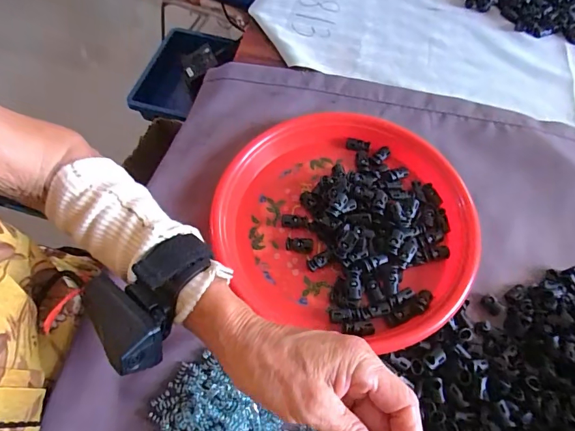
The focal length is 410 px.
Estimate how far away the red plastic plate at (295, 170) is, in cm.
41.2
